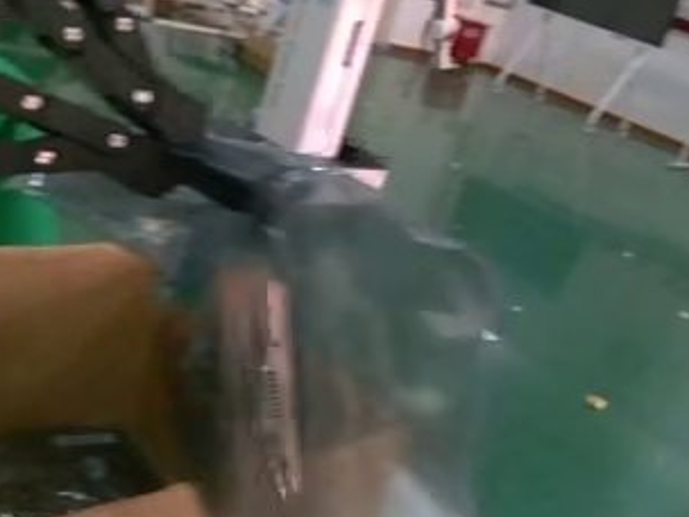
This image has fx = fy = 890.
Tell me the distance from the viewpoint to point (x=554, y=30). 7.53 m
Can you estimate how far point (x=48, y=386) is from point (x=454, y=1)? 2.91 m
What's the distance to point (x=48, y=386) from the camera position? 0.61 m
